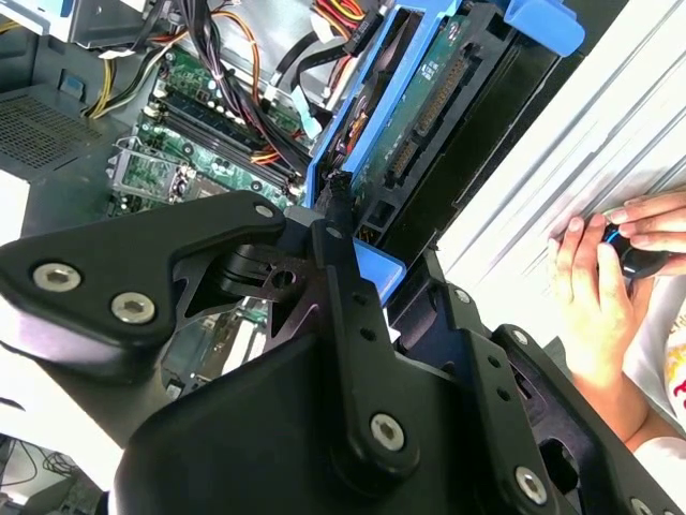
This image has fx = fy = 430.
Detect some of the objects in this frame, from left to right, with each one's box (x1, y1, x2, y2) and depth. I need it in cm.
1. green circuit board: [137, 120, 294, 210]; 42.9 cm
2. green circuit board: [161, 49, 301, 134]; 38.2 cm
3. green circuit board: [238, 305, 268, 327]; 51.5 cm
4. green circuit board: [352, 15, 468, 206]; 12.5 cm

